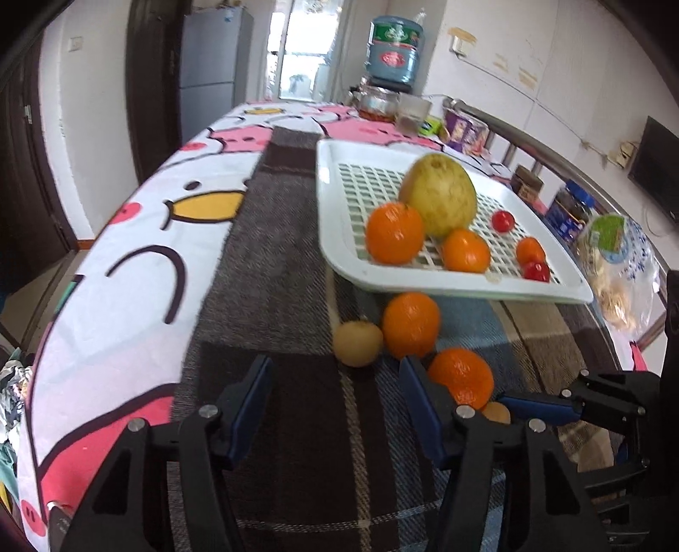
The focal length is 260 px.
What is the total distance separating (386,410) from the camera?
0.127 metres

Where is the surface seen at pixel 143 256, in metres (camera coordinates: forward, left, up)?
(0.174, 0.161, 0.030)

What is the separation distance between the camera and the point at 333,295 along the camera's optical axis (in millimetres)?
174

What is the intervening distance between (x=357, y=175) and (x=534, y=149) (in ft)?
2.173

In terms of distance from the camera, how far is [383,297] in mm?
180

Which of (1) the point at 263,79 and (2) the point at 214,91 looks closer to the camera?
(2) the point at 214,91

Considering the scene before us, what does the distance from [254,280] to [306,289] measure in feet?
0.118

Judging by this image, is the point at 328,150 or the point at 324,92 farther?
the point at 324,92

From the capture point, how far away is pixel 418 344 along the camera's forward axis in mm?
130

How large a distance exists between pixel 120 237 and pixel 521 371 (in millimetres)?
369

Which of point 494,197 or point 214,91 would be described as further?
point 214,91

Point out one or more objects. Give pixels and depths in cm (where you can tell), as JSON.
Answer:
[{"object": "water bottle", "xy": [395, 51]}, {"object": "white slotted tray", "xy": [424, 288], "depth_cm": 14.5}, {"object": "metal rail", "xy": [530, 140], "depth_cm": 51.8}, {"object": "big yellow-green fruit", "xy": [439, 193], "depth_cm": 17.6}]

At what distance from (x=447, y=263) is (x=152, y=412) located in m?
0.218

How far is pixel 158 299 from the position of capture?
0.498ft

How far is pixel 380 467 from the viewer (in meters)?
0.106

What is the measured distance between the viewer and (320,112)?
0.577m

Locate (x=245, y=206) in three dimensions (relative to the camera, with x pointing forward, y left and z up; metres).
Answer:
(0.228, 0.086, 0.082)

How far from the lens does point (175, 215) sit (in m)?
0.214
